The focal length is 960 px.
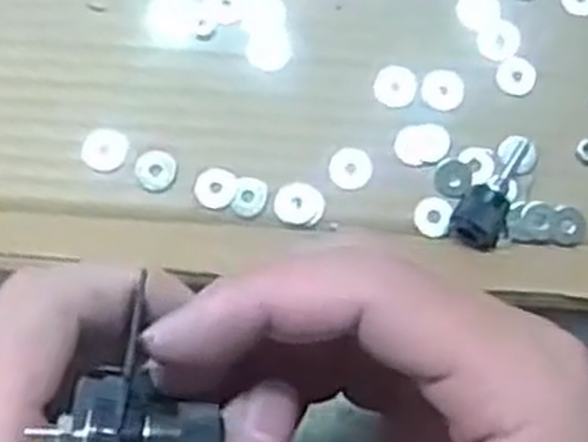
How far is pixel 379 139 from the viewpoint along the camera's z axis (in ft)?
0.97

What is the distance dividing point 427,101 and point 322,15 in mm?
43

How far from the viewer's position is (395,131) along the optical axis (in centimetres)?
29.6

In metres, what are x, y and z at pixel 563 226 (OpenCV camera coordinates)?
(0.083, 0.002, 0.289)

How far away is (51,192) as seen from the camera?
298mm

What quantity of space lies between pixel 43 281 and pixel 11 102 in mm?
112

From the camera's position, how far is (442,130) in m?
0.29

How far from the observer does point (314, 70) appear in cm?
30.1

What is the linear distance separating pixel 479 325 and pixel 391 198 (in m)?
0.11

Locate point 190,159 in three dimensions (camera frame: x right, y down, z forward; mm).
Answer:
(-31, -19, 297)

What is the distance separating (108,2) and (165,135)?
46mm

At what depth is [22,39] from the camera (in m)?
0.31

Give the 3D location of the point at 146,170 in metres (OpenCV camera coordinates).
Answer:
(-0.044, -0.015, 0.297)

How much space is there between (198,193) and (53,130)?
4.8cm

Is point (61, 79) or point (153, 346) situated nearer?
point (153, 346)

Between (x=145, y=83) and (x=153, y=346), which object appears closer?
(x=153, y=346)

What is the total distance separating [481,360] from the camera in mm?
184

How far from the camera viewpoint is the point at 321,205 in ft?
0.96

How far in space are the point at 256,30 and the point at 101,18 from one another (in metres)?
0.05

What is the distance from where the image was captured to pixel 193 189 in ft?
0.97
